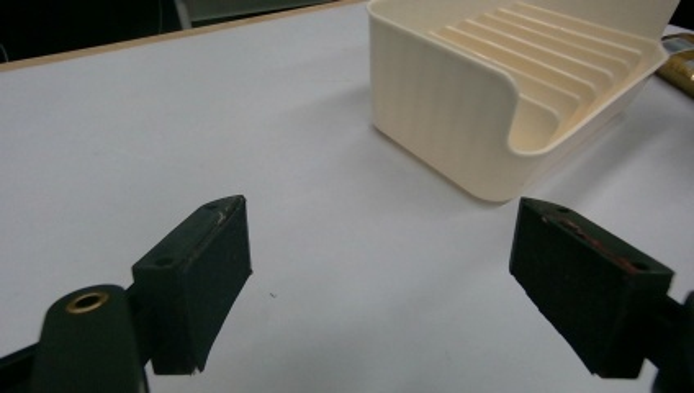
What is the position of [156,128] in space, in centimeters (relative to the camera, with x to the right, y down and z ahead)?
(-15.3, -5.5, 28.3)

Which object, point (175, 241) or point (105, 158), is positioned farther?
point (105, 158)

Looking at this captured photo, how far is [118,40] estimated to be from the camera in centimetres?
136.9

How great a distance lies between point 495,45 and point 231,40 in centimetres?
28.9

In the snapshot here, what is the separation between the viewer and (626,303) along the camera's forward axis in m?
0.063

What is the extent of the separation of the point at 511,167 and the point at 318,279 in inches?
4.99

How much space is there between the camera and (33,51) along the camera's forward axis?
4.670ft

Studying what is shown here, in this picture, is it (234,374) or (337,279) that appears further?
(337,279)

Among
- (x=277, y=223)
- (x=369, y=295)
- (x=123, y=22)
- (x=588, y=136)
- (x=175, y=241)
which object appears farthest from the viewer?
(x=123, y=22)

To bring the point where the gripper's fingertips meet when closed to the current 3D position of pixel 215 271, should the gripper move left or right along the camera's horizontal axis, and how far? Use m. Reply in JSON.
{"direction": "left", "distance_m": 0.039}

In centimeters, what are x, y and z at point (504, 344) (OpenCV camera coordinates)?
(7.6, 7.2, 17.1)

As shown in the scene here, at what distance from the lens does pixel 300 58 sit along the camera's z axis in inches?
14.85

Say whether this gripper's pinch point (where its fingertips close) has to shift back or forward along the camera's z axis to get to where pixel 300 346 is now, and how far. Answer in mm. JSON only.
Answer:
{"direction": "forward", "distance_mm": 54}

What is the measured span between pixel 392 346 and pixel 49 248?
0.652ft

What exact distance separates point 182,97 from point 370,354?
10.73 inches

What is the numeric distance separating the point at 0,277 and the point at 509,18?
412mm

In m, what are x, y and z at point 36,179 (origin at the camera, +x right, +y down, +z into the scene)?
(-0.211, -0.012, 0.240)

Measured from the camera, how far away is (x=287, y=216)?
223mm

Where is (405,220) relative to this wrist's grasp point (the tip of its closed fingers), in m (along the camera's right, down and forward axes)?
(0.027, 0.007, 0.111)

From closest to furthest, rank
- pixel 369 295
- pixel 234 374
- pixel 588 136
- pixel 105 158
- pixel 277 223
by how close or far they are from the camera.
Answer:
pixel 234 374 → pixel 369 295 → pixel 277 223 → pixel 105 158 → pixel 588 136

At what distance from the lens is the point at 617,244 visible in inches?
2.81

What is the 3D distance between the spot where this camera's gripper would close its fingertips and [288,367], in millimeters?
92

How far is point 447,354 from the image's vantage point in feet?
0.547

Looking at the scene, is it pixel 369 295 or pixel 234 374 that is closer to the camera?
pixel 234 374

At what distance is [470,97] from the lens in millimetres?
194

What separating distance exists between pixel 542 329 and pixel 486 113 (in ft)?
0.377

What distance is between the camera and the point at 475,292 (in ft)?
0.625
